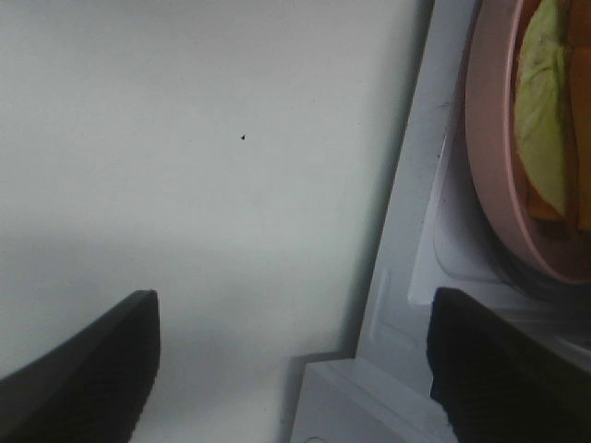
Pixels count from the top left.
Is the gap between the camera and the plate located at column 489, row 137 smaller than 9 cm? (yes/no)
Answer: no
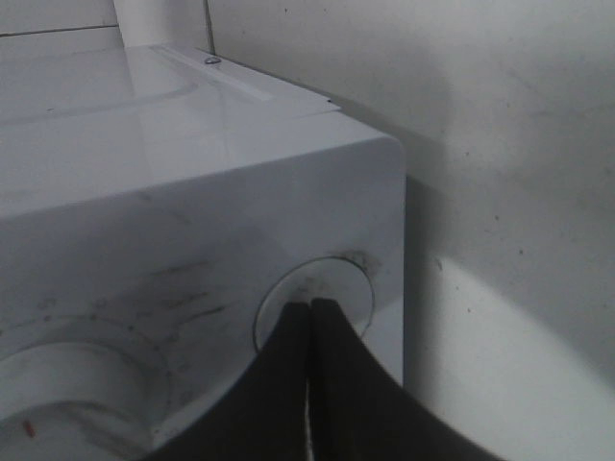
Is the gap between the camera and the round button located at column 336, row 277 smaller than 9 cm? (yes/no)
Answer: no
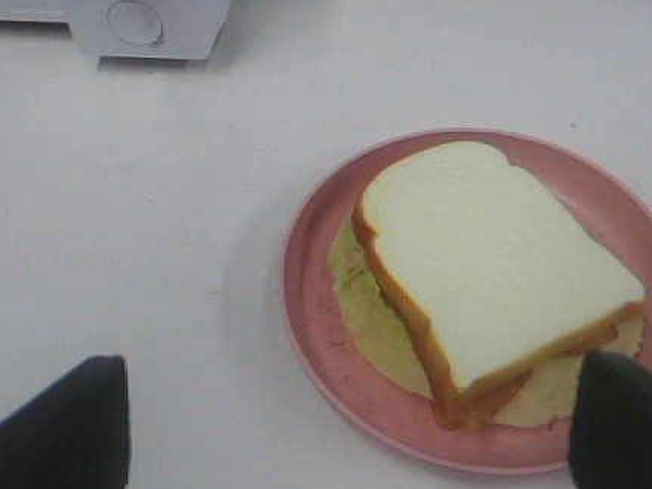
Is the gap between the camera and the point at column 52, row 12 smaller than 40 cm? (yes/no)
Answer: no
